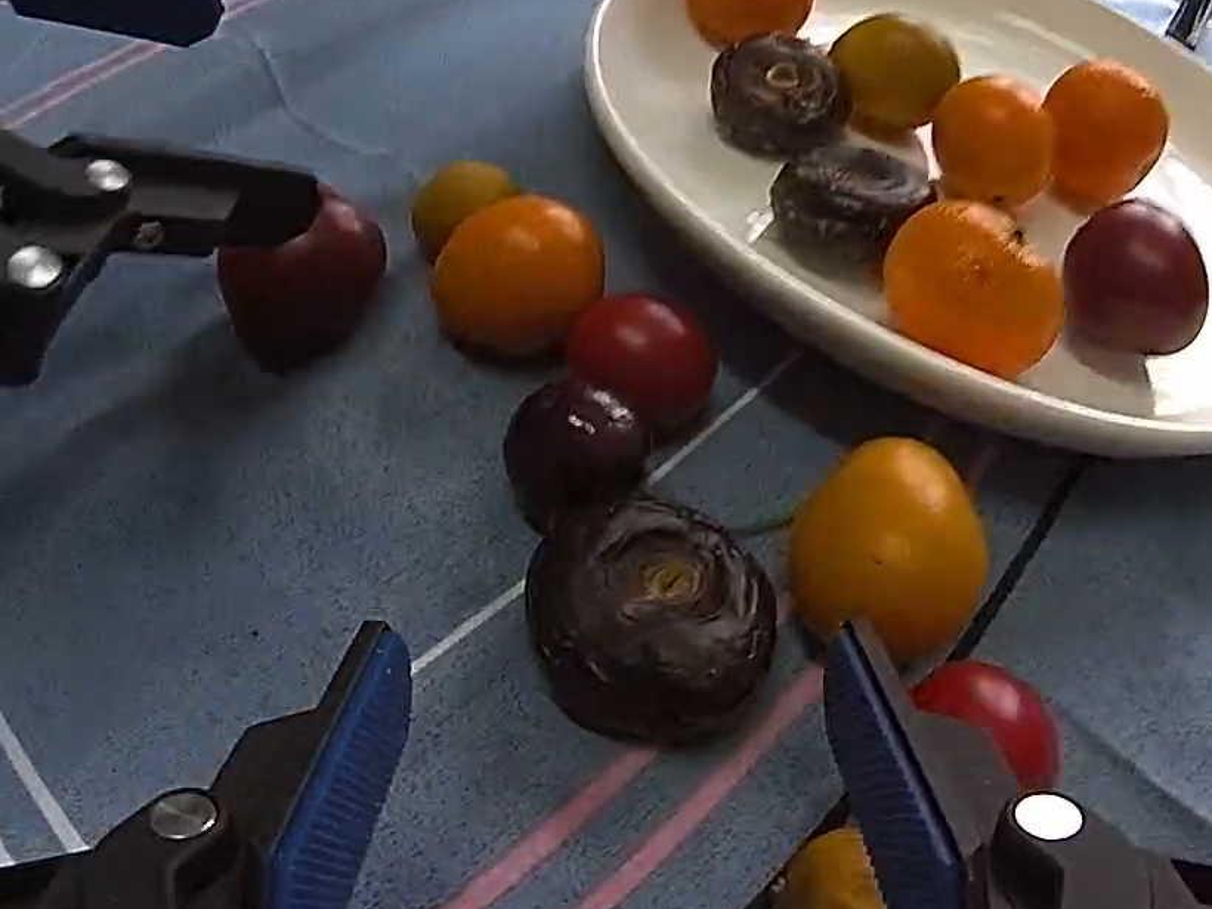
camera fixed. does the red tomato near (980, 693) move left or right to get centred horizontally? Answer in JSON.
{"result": "left"}
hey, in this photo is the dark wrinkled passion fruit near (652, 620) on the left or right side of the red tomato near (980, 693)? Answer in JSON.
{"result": "left"}
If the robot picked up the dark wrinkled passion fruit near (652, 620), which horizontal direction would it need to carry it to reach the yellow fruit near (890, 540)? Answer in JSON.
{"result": "right"}
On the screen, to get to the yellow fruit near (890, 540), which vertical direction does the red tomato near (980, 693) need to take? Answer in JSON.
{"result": "up"}
